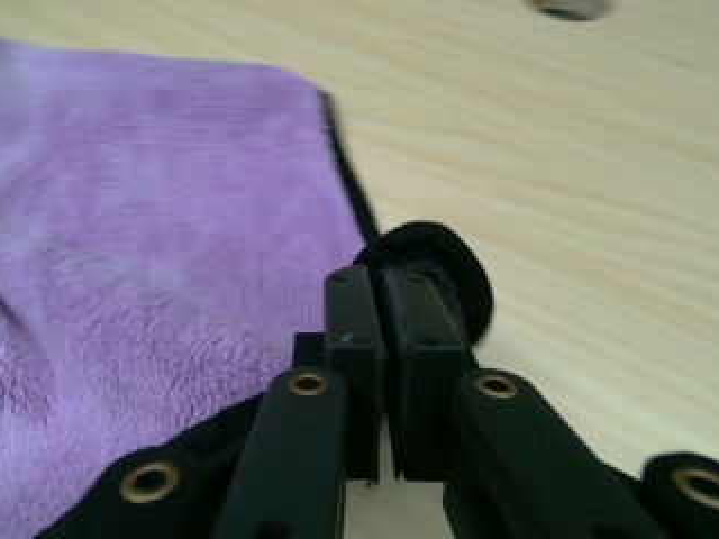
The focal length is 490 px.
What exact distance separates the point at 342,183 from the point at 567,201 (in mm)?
95

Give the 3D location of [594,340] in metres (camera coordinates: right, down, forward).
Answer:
(0.080, 0.024, 0.174)

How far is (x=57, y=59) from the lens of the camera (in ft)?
0.813

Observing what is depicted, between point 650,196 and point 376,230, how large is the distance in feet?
0.385

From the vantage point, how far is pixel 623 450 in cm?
15.3

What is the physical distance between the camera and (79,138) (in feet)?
0.707

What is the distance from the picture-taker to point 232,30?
0.279 meters

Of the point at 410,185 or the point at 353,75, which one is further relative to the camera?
the point at 353,75

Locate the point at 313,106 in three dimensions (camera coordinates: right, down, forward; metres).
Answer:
(-0.023, -0.080, 0.237)

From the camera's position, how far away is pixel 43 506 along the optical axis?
126mm

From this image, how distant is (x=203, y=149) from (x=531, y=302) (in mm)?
156

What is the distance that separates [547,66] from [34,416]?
0.282m

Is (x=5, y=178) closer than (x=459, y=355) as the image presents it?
No

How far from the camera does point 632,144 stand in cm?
23.2

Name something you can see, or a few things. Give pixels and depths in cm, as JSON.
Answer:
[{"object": "cloth", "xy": [75, 245], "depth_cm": 19.0}]

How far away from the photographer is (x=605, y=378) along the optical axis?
16.6 centimetres

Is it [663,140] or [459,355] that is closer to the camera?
[459,355]

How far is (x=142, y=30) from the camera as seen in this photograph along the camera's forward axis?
27.7 centimetres
